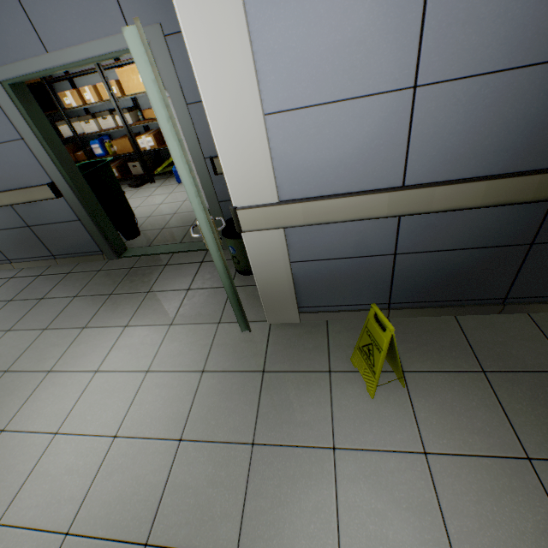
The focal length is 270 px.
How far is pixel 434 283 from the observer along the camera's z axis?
202 centimetres

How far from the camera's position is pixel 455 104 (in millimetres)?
1315

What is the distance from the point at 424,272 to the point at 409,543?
151 centimetres

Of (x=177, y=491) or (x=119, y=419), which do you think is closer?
(x=177, y=491)

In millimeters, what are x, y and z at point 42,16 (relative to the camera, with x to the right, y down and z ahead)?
(-1897, -2107, 2244)

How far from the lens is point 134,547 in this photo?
1.45 meters

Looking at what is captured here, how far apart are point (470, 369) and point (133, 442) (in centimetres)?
234

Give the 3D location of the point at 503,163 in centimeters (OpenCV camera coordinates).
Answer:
(122, -59, 146)

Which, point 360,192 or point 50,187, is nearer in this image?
point 360,192

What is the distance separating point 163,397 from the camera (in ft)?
6.85

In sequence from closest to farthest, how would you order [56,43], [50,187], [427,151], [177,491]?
[427,151]
[177,491]
[56,43]
[50,187]

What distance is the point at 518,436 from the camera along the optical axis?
1.52 metres

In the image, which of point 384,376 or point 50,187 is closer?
point 384,376

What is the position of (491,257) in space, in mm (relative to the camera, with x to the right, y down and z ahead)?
(1455, -112, 1830)

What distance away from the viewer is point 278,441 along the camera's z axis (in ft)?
5.63

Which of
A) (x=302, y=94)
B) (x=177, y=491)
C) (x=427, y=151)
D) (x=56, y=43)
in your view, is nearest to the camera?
(x=302, y=94)

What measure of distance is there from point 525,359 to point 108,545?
2.74 m

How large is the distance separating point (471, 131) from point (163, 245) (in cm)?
361

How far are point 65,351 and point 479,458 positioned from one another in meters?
3.35

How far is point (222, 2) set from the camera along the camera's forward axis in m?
1.15

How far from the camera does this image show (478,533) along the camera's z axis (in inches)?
50.0

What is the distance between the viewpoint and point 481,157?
145 centimetres

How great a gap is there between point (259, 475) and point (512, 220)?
2.13 metres
